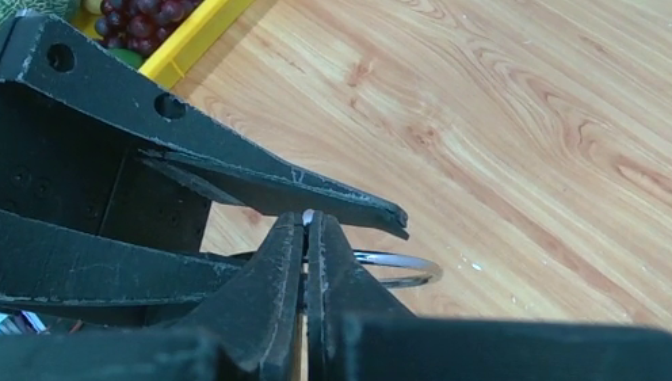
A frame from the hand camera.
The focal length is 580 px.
What's the depth of the point at <49, 96> in this frame?
Answer: 14.3 centimetres
the depth at the point at <621, 296>?
Answer: 47.1 centimetres
Is it the point at <301, 99> or the point at <321, 193> that's farther from the camera?
Answer: the point at <301, 99>
Depth of the point at <661, 48> from the viewer?
Answer: 53.0 centimetres
Answer this for the image: the point at <205, 286> closer to the camera than the point at <581, 69>?
Answer: yes
